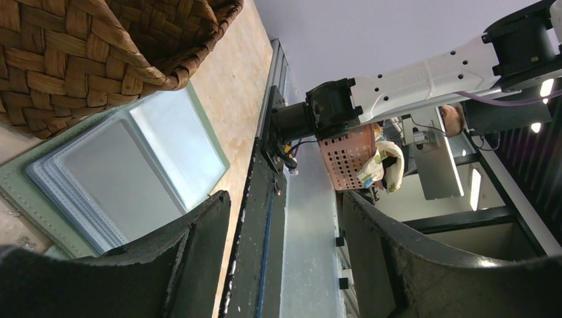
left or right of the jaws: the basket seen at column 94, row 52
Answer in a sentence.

The side of the gripper that the basket seen at column 94, row 52 is on is the left.

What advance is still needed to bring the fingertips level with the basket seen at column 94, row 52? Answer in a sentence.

The fingertips would come level with the basket seen at column 94, row 52 after a forward move of 1.8 cm.

